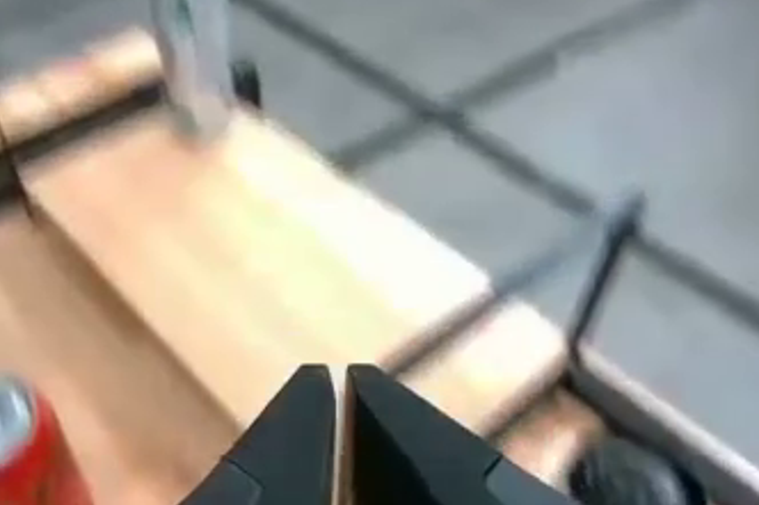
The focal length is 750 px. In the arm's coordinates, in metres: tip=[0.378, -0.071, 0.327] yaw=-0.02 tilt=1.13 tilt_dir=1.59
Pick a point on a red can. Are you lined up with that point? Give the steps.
Red can: at (1, 462)
Going straight down, the gripper lands: below the picture
Offset right in the picture ≈ -0.158 m
Offset up in the picture ≈ 0.116 m
Picture right, in the arm's axes = (cos(yaw), sin(yaw)) = (cos(-0.02), sin(-0.02)) = (1.000, -0.020)
Picture up, in the arm's axes = (-sin(yaw), cos(yaw)) = (0.020, 1.000)
Move = offset right × picture right + offset up × picture up = -0.158 × (1.000, -0.020) + 0.116 × (0.020, 1.000) = (-0.156, 0.119) m
New position = tip + move = (0.378, -0.071) + (-0.156, 0.119) = (0.222, 0.048) m
Distance to move = √((-0.156)² + 0.119²) = 0.196 m
Lined up (within 0.02 m)? 0.196 ≥ 0.02, so no
